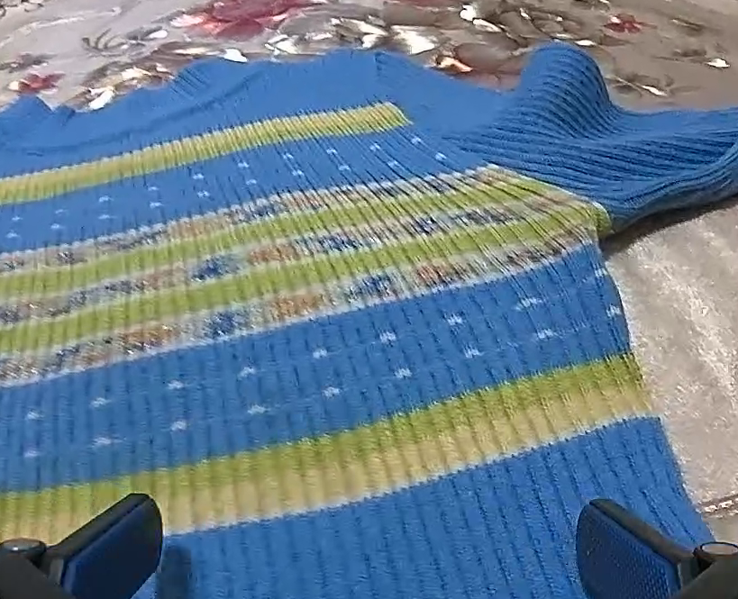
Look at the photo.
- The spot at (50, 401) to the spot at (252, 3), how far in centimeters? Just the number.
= 37.1
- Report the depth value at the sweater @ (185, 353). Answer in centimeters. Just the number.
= 20.0
